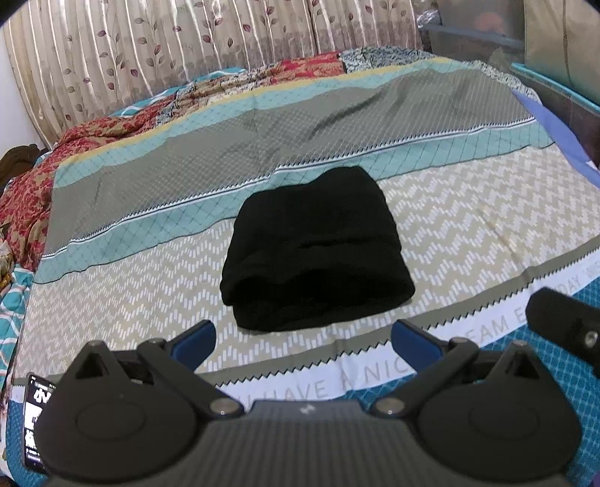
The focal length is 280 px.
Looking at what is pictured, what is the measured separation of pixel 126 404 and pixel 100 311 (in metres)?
0.452

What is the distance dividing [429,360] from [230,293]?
0.211 meters

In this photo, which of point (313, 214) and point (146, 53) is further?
point (146, 53)

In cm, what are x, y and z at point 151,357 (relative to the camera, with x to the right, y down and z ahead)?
(-5.0, 3.3, 7.6)

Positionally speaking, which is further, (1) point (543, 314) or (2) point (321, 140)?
(2) point (321, 140)

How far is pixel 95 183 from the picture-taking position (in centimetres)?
56.1

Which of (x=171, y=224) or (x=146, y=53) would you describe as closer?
(x=171, y=224)

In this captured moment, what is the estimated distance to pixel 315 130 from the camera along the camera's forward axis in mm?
520

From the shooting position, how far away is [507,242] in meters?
0.290

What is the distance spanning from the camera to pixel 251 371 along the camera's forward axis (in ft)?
0.901

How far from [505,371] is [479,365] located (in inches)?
0.52

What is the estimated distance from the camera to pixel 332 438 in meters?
0.049

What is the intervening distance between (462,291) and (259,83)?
2.418ft

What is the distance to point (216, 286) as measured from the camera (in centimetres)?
36.8

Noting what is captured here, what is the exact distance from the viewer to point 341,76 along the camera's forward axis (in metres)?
0.601

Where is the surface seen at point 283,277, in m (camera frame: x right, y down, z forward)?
(-0.022, 0.019, 0.263)

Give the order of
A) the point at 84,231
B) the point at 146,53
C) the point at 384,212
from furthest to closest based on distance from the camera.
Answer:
the point at 146,53
the point at 84,231
the point at 384,212

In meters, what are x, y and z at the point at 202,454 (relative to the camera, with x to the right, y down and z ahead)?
(-0.020, 0.038, 0.042)

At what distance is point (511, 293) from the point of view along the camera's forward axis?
0.252 m

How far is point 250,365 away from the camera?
0.280m

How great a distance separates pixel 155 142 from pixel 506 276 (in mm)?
767

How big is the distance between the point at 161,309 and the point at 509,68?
41.34 inches

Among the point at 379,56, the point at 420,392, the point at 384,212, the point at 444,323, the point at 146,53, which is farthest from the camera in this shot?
the point at 146,53
